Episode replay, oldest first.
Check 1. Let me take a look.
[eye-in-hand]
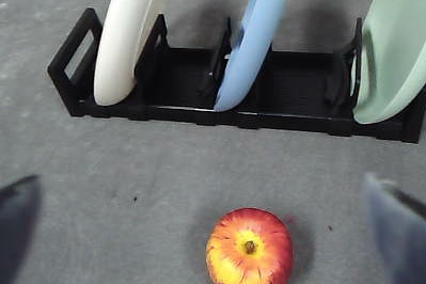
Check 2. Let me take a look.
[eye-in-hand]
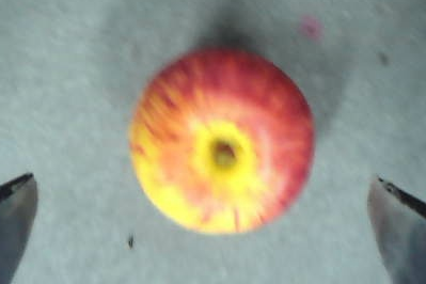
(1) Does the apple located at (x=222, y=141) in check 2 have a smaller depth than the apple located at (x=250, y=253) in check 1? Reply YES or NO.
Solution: YES.
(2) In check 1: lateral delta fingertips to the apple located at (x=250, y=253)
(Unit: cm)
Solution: 2.9 cm to the right.
